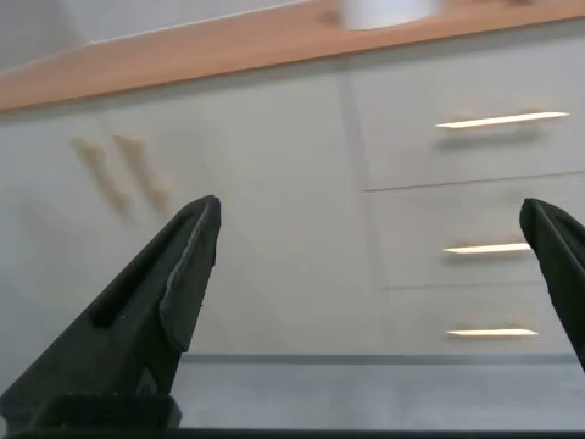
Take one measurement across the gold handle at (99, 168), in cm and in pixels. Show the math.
Actual size ≈ 14.6 cm
Edge pixels: (80, 137), (126, 210)
Size in the image = sqrt((126 - 80)^2 + (210 - 137)^2) = 86 px
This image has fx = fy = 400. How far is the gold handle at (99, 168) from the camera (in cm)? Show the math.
Distance = focal length * actual size / size in the image = 400 * 14.6 / 86 = 67.9 cm
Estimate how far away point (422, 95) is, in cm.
54.7
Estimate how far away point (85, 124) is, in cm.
63.7
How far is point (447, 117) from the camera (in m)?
0.56
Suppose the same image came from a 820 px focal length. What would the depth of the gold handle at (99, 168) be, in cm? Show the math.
Distance = focal length * actual size / size in the image = 820 * 14.6 / 86 = 139.2 cm
